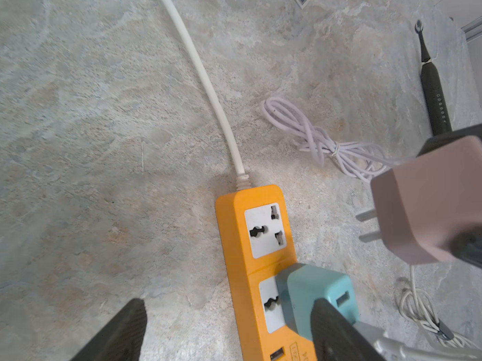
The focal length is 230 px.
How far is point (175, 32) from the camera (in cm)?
19.6
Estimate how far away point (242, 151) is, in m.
0.21
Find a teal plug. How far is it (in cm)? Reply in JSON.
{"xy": [306, 283], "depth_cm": 14.6}
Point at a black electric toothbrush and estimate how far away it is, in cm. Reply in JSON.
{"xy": [433, 92], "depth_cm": 40.1}
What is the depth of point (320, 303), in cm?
8.6
